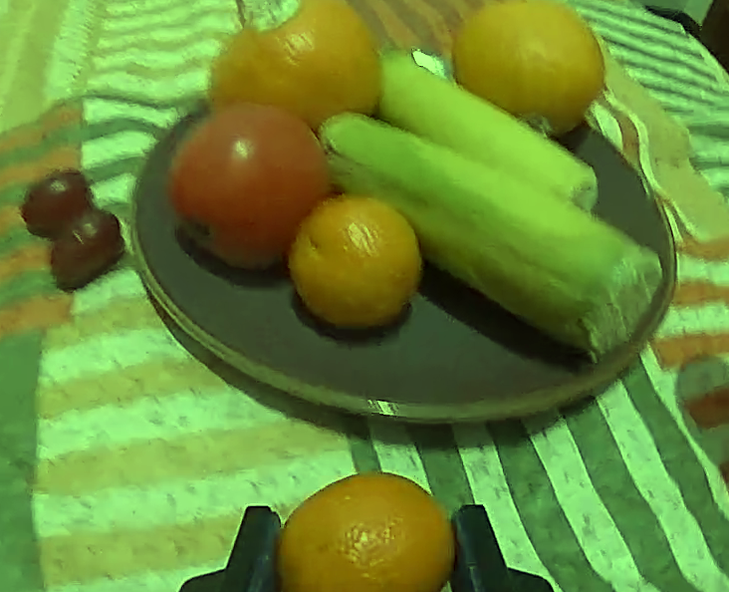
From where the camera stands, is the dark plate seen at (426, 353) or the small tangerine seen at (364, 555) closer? The closer one is the small tangerine.
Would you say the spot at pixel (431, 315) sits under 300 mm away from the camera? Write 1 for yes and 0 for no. 1
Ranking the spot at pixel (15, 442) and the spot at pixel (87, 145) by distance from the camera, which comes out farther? Farther: the spot at pixel (87, 145)
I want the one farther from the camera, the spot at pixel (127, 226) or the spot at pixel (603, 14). The spot at pixel (603, 14) lies farther out.
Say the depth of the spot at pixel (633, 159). The spot at pixel (633, 159) sits about 281 mm away.
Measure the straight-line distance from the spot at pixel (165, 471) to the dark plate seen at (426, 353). It comes to 81 mm.
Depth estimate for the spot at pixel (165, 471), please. Roughly 146 mm.
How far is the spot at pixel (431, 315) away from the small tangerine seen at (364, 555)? 103 mm or so.
